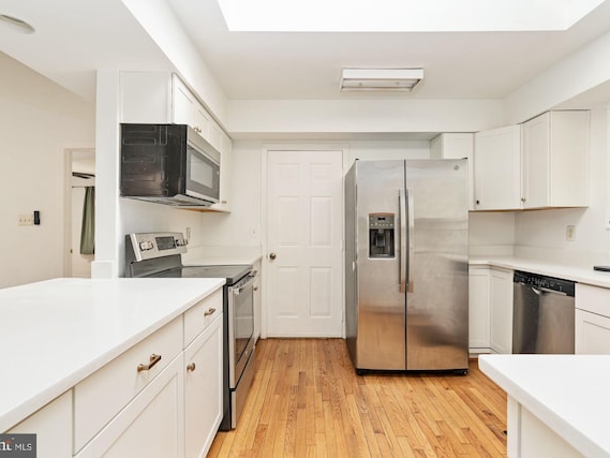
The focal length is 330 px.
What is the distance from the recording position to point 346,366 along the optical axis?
9.25 ft

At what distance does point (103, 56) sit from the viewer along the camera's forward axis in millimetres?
1766

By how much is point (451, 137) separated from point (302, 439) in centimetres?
282

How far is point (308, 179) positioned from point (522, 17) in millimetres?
2156

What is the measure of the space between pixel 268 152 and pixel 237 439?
8.67ft

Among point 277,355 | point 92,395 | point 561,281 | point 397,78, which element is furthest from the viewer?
point 277,355

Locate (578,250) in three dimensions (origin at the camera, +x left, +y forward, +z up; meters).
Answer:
(-2.16, 2.57, -0.17)

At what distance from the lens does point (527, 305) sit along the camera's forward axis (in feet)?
7.99

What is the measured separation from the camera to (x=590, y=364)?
0.69 meters

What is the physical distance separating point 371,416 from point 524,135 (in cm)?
260

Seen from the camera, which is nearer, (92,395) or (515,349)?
(92,395)

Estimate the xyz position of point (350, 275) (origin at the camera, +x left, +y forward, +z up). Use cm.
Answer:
(-42, 305, -43)

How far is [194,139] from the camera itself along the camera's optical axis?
1899 mm

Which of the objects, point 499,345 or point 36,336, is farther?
point 499,345

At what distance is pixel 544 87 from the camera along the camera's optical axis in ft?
8.49

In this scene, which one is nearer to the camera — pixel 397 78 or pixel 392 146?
pixel 397 78

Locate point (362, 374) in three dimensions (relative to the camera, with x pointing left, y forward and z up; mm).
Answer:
(-472, 2658, -1188)

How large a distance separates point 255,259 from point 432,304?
159 centimetres

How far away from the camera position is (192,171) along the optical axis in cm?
187

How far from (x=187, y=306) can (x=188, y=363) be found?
261 mm

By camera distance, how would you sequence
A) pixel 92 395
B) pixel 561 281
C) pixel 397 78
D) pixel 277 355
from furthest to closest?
pixel 277 355 > pixel 397 78 > pixel 561 281 > pixel 92 395

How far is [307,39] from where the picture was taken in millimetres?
2131

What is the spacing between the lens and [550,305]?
2.19 m
